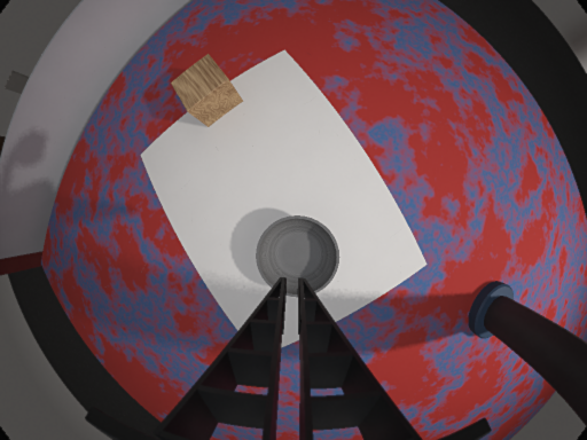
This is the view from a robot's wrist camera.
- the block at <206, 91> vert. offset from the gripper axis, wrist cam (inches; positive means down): -5.4
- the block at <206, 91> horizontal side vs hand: left
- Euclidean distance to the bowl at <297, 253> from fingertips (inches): 5.0
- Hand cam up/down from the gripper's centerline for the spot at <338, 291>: down
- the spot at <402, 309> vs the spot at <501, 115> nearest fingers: spot at <402, 309>
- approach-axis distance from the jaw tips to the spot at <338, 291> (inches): 4.3
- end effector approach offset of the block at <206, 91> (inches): 4.9
